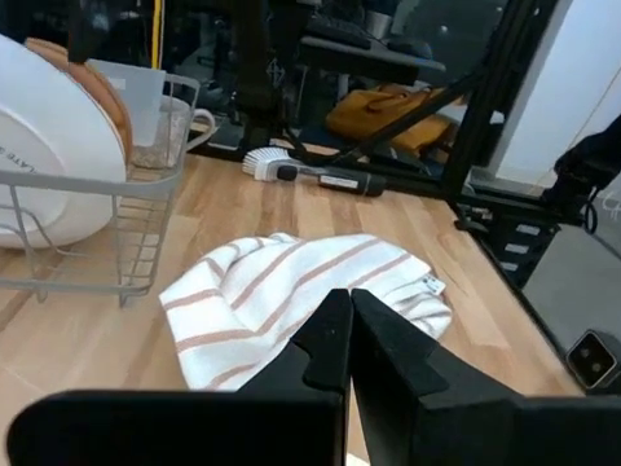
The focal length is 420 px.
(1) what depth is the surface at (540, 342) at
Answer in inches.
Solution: 18.4 inches
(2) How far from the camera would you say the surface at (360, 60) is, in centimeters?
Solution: 100.4 centimeters
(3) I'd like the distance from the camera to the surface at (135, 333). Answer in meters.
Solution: 0.353 meters
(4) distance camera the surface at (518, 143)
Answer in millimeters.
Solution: 3406 millimeters
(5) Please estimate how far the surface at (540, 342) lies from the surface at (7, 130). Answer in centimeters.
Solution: 53.8 centimeters
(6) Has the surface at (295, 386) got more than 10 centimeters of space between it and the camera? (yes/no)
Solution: no
